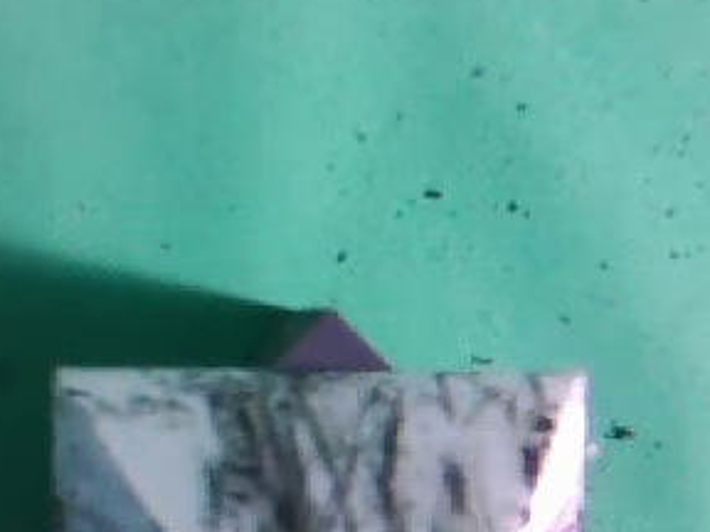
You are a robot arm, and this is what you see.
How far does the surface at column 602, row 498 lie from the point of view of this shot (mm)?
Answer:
204 mm
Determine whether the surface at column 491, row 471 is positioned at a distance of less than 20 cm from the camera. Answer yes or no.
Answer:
yes
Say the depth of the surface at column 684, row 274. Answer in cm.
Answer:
20.8 cm
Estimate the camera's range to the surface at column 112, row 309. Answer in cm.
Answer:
19.3 cm
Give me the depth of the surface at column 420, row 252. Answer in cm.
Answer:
20.1 cm
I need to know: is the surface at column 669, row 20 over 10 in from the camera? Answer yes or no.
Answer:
no
